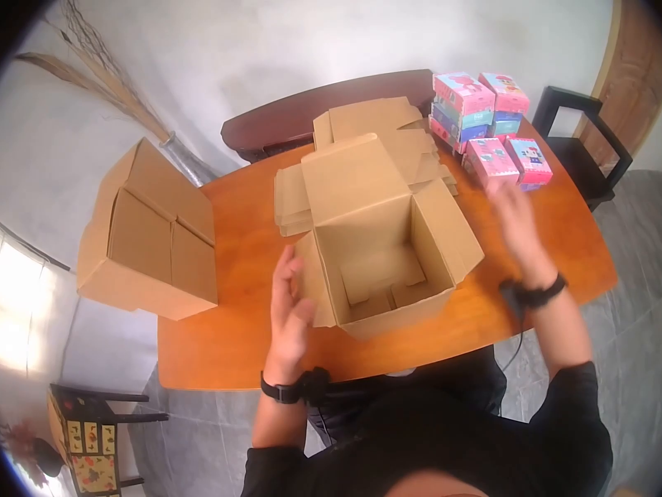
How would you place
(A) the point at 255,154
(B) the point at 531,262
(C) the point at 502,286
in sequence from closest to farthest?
(B) the point at 531,262 < (C) the point at 502,286 < (A) the point at 255,154

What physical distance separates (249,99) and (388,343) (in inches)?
34.50

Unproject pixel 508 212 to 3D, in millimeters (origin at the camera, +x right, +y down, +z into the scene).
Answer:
(225, -49, 266)

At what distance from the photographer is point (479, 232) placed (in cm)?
44.4

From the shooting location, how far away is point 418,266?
17.59 inches

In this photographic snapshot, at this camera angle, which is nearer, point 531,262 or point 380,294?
point 531,262

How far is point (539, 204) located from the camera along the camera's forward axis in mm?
448

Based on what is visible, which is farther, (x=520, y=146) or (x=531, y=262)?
(x=520, y=146)

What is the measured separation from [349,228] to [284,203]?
252 mm

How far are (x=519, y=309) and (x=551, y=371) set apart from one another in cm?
12.5

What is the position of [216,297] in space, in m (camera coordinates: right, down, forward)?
(-0.267, 0.110, 0.538)

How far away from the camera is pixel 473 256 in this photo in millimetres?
268

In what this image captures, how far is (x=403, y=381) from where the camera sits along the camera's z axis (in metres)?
0.520

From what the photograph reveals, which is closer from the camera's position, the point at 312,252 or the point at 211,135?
the point at 312,252

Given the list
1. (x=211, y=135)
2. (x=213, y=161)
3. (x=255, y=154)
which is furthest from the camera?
(x=213, y=161)

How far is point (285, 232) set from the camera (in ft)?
1.817

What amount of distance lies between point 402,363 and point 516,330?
0.216 m

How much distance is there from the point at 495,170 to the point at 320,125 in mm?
444

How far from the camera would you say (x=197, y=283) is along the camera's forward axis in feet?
1.588

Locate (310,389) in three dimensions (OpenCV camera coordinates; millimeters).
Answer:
(-35, 219, 354)

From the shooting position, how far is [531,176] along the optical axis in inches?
15.52

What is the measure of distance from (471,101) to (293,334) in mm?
493

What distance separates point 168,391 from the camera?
1.279 meters
